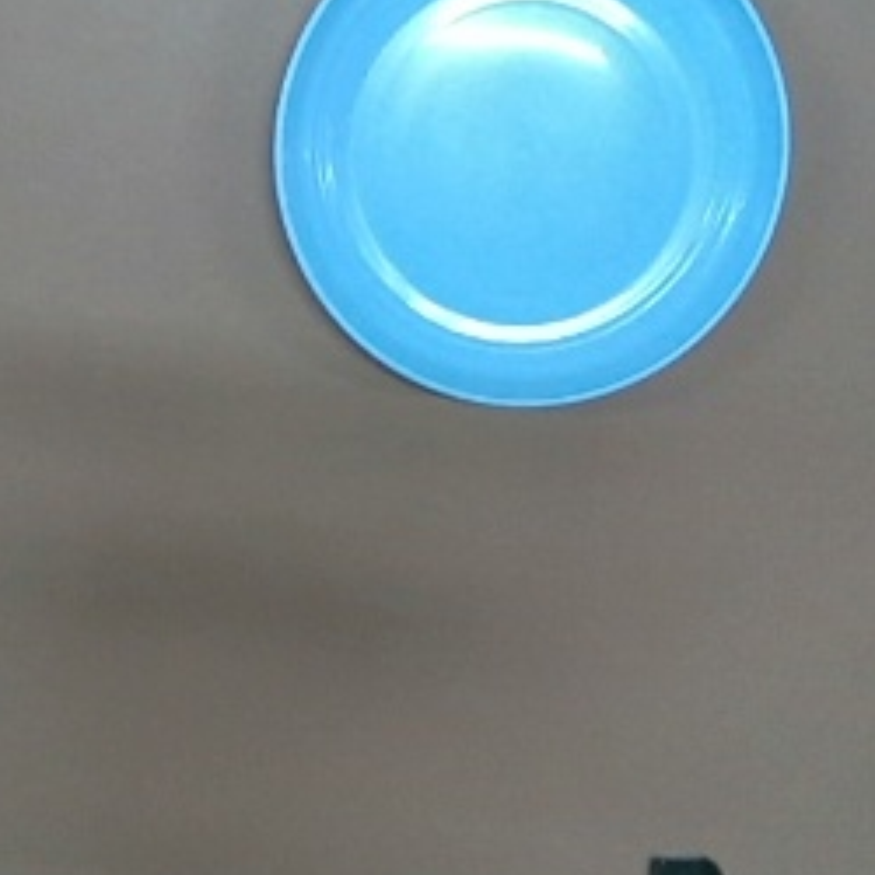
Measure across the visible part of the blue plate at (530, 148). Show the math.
Physical size: about 19.7 cm
Opposite edges: (278, 145), (789, 145)
Size in the image = 789 - 278 = 511 px
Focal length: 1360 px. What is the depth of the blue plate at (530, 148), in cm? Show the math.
Distance from the camera = focal length * physical size / size in the image = 1360 * 19.7 / 511 = 52.4 cm
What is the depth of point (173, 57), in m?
0.528
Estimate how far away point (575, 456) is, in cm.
56.6
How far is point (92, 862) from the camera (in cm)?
59.2
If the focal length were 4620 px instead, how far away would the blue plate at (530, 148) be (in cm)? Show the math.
Distance from the camera = focal length * physical size / size in the image = 4620 * 19.7 / 511 = 178.1 cm
